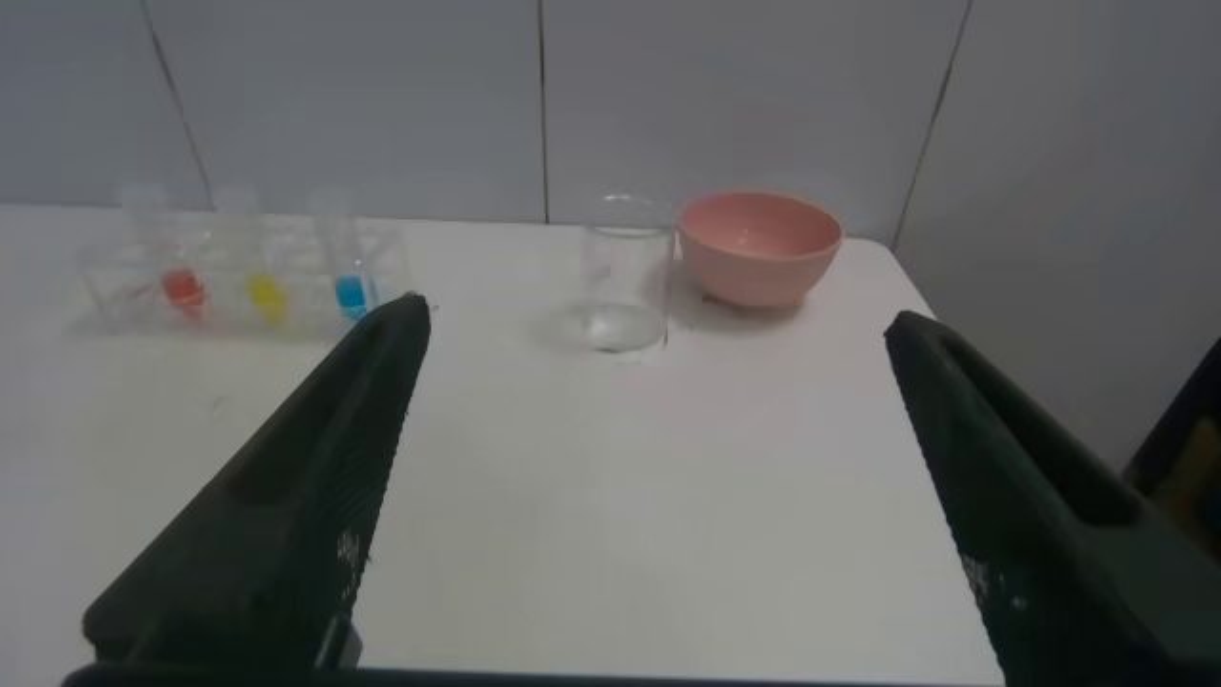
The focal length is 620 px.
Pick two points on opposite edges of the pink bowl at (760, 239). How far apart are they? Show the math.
Real span ≈ 12.9 cm
Opposite edges: (682, 249), (838, 249)
Apparent span = 838 − 682 = 156 px
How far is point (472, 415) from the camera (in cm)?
44.9
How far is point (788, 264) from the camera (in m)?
0.499
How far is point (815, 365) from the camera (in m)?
0.505
